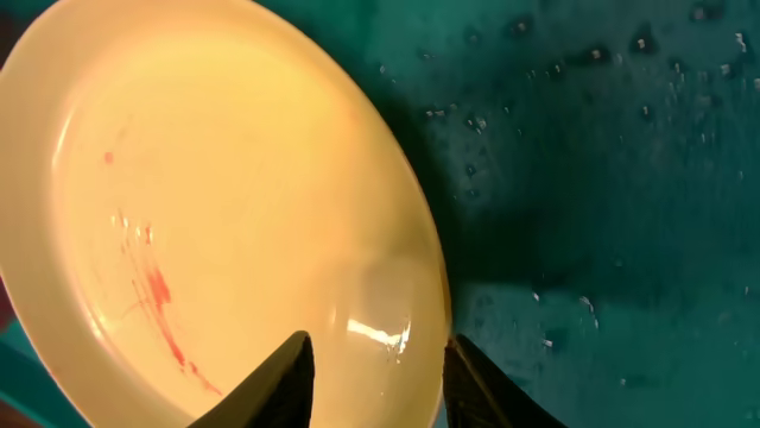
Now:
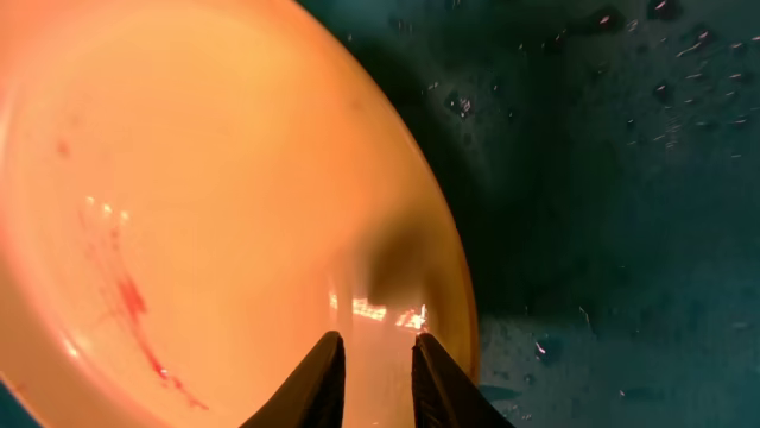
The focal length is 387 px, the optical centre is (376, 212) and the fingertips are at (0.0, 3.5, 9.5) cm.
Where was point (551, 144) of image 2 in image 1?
[555, 156]
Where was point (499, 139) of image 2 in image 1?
[510, 152]
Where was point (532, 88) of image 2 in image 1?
[537, 109]
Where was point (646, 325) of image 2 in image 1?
[644, 316]
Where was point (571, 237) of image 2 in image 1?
[574, 236]
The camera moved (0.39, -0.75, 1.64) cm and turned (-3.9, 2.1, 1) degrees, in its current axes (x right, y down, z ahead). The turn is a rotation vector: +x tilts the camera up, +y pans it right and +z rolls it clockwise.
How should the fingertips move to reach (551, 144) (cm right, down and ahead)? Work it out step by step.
Same point in image 1: (555, 156)
Lens distortion: small
Corrected for the turn = (555, 156) rotated by (3.9, -2.1, -1) degrees = (539, 127)
Disparity in y = 127 - 144 = -17 px
Pixels from centre = 127 - 212 = -85 px
Depth = (focal length × move down - pixels from centre × move ahead) / disparity = (387 × (-0.75) - (-85) × 1.64) / (-17) = (-290.25 - (-139.4)) / (-17) = -150.85 / (-17) = 8.9 cm
Right of the camera = (x - centre x) × depth / focal length = (551 - 376) × 8.9 / 387 = 4.0 cm
Down from the camera = (y - centre y) × depth / focal length = (144 - 212) × 8.9 / 387 = -1.6 cm
From the fingertips = (right, down, depth) - fingertips = (4.0, -1.6, 8.9) - (0.0, 3.5, 9.5) = (4.0, -5.1, -0.6) cm
Between the fingers? no
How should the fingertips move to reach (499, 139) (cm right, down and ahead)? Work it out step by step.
Same point in image 1: (510, 152)
Lens distortion: small
Corrected for the turn = (510, 152) rotated by (3.9, -2.1, -1) degrees = (495, 123)
Disparity in y = 123 - 139 = -16 px
Pixels from centre = 123 - 212 = -89 px
Depth = (focal length × move down - pixels from centre × move ahead) / disparity = (387 × (-0.75) - (-89) × 1.64) / (-16) = (-290.25 - (-145.96)) / (-16) = -144.29 / (-16) = 9.0 cm
Right of the camera = (x - centre x) × depth / focal length = (499 - 376) × 9.0 / 387 = 2.9 cm
Down from the camera = (y - centre y) × depth / focal length = (139 - 212) × 9.0 / 387 = -1.7 cm
From the fingertips = (right, down, depth) - fingertips = (2.9, -1.7, 9.0) - (0.0, 3.5, 9.5) = (2.9, -5.2, -0.5) cm
Between the fingers? no
